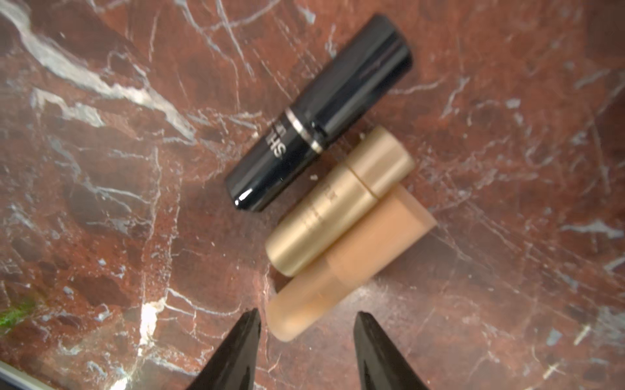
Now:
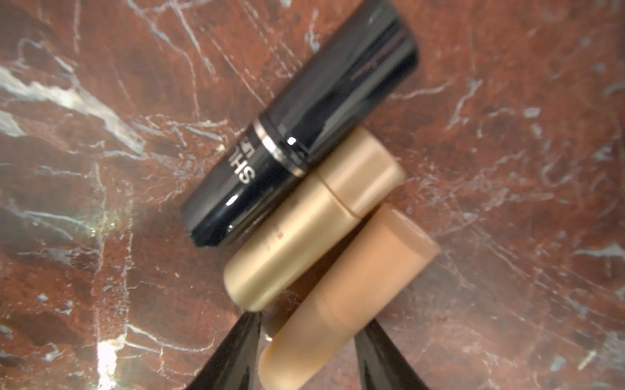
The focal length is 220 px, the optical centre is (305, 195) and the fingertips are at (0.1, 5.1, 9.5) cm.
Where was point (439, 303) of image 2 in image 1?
[439, 274]
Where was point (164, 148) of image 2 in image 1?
[210, 135]
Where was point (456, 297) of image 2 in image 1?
[454, 269]
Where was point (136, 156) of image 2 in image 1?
[188, 142]
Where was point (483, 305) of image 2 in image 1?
[479, 276]
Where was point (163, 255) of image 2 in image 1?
[203, 226]
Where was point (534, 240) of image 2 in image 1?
[523, 215]
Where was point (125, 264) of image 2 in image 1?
[171, 233]
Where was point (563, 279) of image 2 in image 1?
[552, 253]
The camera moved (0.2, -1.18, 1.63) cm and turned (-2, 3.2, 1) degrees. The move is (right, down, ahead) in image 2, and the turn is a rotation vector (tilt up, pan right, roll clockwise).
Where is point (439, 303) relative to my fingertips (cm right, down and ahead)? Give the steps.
Match in image 1: (439, 274)
Lens distortion: small
Without the rotation = (439, 274) rotated by (2, -3.2, -1) degrees = (423, 261)
Shift in y = 261 - 303 = -42 px
Pixels from centre = 261 - 195 = 66 px
Depth = (focal length * move down - pixels from centre * move ahead) / shift = (220 * (-1.18) - 66 * 1.63) / (-42) = (-259.6 - 107.58) / (-42) = -367.18 / (-42) = 8.7 cm
Right of the camera: about 5.4 cm
Down from the camera: about 4.0 cm
Offset = (right, down, depth) - fingertips = (5.4, 4.0, 8.7) - (0.1, 5.1, 9.5) = (5.3, -1.1, -0.8) cm
Is that point where the fingertips would close? no
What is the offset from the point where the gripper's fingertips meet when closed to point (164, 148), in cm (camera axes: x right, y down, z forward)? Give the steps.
Match in image 1: (210, 135)
Lens distortion: small
Without the rotation = (210, 135) rotated by (2, -3.2, -1) degrees = (193, 127)
Shift in x = 193 - 164 = 29 px
Pixels from centre = 193 - 305 = -112 px
Depth = (focal length * move right - pixels from centre * move ahead) / shift = (220 * 0.2 - (-112) * 1.63) / 29 = (44 - (-182.56)) / 29 = 226.56 / 29 = 7.8 cm
Right of the camera = (x - centre x) * depth / focal length = (164 - 305) * 7.8 / 220 = -5.0 cm
Down from the camera = (y - centre y) * depth / focal length = (148 - 195) * 7.8 / 220 = -1.7 cm
Offset = (right, down, depth) - fingertips = (-5.0, -1.7, 7.8) - (0.1, 5.1, 9.5) = (-5.1, -6.8, -1.7) cm
Is that point where the fingertips would close? no
